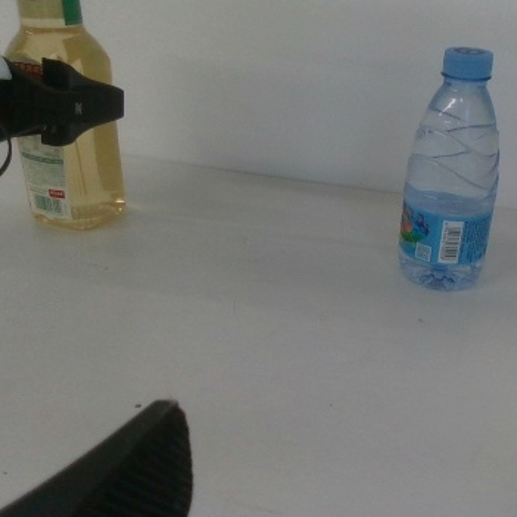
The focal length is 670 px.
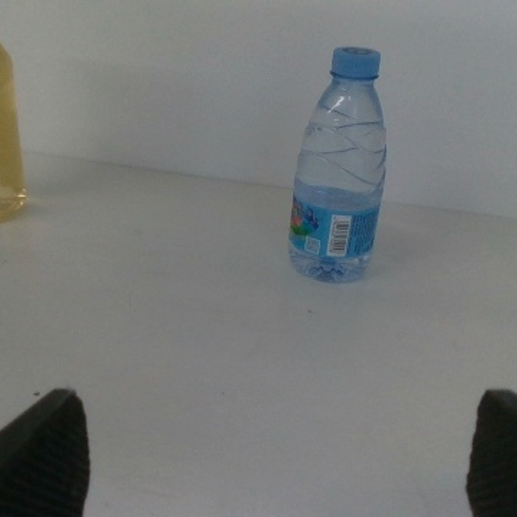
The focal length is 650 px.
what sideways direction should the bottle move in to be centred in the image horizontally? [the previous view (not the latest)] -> Left
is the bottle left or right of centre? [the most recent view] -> Right
